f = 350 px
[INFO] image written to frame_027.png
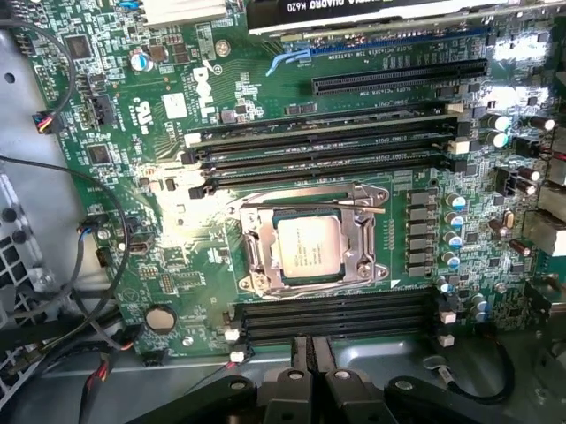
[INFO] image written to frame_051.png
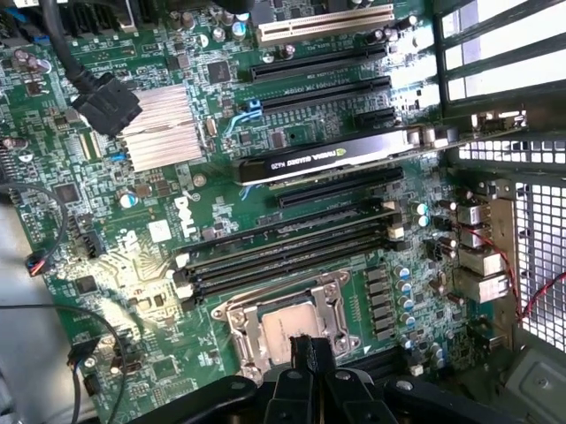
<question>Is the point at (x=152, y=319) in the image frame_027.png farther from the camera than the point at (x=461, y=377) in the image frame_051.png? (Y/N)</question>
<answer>N</answer>
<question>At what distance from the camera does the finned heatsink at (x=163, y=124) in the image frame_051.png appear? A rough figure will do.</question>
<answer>8 in</answer>
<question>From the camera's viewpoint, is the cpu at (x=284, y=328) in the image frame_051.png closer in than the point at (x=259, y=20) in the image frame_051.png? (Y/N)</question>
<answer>N</answer>
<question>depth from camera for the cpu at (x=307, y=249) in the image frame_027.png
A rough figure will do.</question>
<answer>9 in</answer>
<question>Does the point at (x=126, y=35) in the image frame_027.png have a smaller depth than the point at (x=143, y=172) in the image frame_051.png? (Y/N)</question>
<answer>Y</answer>
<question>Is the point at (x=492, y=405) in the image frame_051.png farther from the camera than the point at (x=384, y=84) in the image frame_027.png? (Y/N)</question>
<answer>Y</answer>
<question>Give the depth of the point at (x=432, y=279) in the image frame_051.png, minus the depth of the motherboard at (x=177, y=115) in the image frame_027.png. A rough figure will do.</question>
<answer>3 in</answer>
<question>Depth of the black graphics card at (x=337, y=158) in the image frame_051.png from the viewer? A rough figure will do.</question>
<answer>7 in</answer>
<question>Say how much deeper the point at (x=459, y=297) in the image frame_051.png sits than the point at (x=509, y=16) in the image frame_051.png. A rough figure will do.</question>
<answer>4 in</answer>
